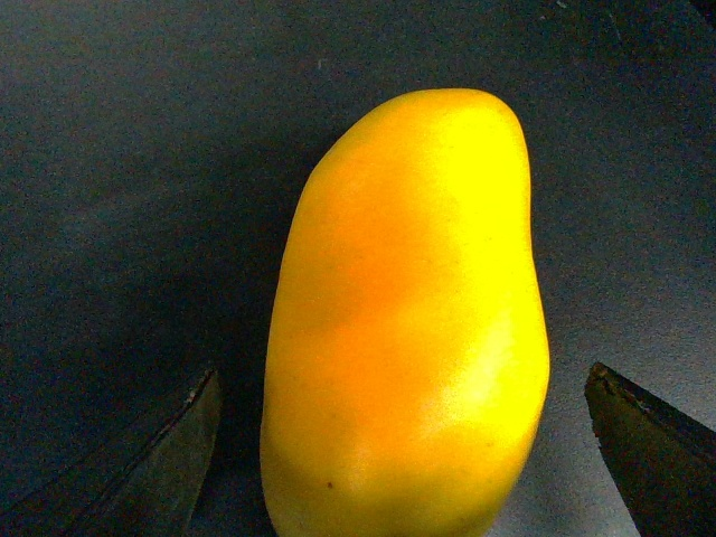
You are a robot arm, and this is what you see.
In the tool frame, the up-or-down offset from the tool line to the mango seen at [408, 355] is 2.0cm up.
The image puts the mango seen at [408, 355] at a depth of 7.6cm.
